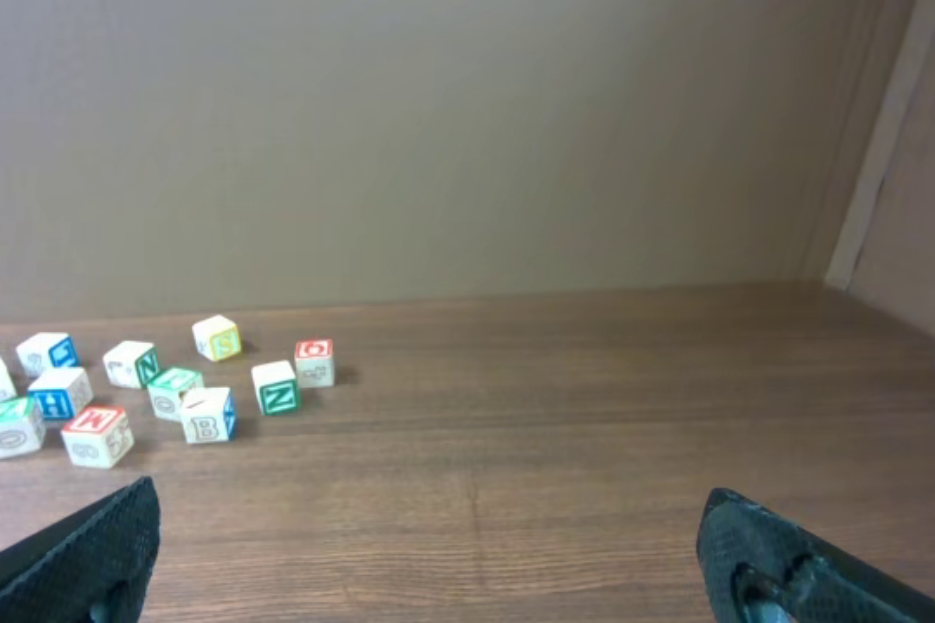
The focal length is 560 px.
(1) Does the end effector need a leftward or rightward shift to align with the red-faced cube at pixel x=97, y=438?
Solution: left
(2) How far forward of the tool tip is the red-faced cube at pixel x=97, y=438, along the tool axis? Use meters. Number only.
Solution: 0.236
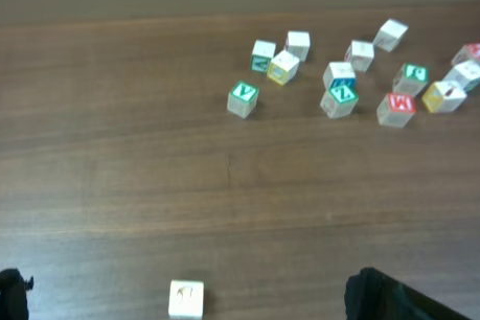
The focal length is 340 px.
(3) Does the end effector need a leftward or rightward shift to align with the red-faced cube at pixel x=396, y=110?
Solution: right
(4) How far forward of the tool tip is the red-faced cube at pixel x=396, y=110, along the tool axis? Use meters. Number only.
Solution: 0.337
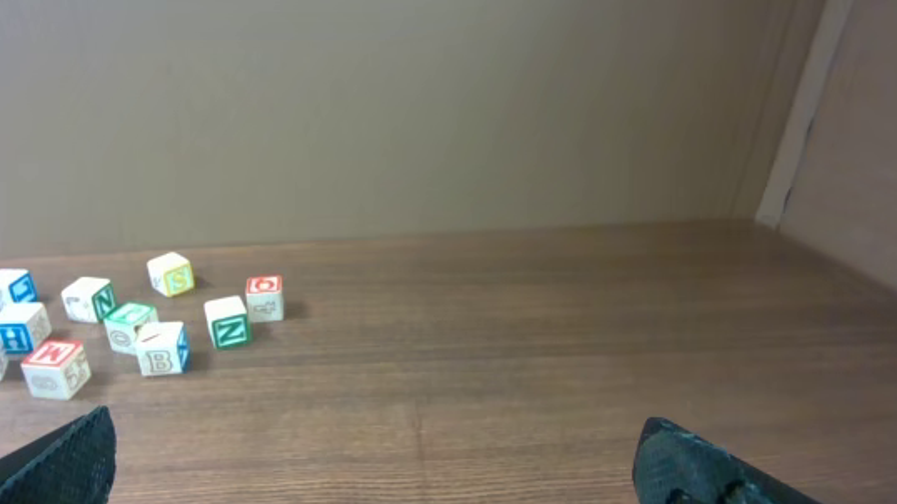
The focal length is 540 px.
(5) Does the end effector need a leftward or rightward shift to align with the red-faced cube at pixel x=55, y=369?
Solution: left
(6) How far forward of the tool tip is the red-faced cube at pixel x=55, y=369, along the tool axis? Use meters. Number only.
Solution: 0.236
